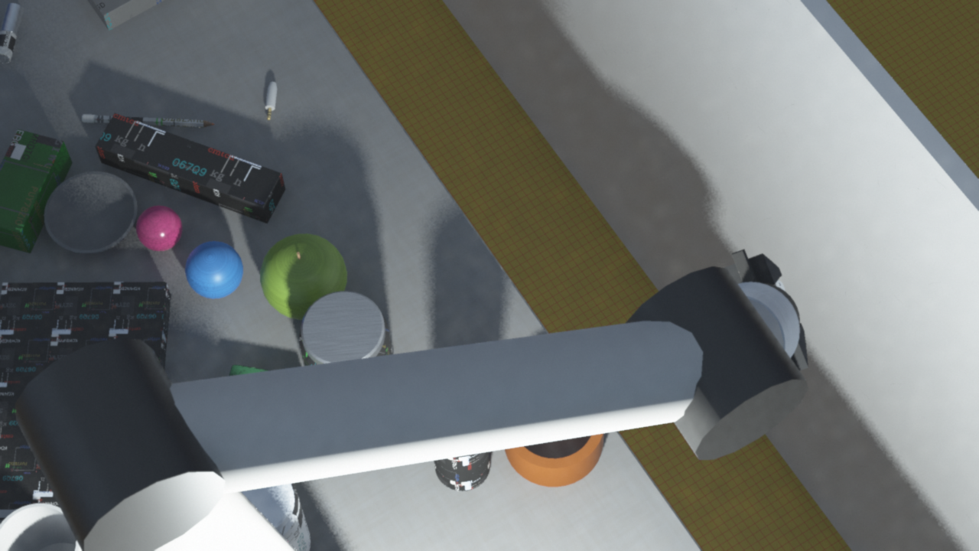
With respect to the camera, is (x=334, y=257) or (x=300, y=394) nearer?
(x=300, y=394)

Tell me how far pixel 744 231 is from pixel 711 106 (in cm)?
17.5

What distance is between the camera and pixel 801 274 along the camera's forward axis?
7.211 feet

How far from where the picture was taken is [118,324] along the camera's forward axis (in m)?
1.95

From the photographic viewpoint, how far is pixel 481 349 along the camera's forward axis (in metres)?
1.33

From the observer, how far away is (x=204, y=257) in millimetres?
1953

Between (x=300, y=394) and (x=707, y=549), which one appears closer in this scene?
(x=300, y=394)

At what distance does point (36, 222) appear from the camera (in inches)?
79.39

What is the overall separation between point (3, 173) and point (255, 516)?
74.1 centimetres

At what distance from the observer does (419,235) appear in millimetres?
2023

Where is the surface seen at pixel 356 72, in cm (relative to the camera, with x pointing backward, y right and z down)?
(-211.3, -14.0, -21.4)

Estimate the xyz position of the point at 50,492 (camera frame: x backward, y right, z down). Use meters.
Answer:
(-1.875, -0.410, 0.202)

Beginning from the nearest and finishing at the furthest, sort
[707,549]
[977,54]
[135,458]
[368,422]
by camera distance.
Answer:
[135,458] < [368,422] < [707,549] < [977,54]

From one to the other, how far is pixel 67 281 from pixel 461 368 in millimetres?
808

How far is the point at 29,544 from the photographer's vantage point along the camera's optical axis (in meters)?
1.85

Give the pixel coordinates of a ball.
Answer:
[159, 228]

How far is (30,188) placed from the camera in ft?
6.58

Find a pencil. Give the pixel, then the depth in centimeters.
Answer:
(150, 121), 208.2 centimeters

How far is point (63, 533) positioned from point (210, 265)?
0.959ft
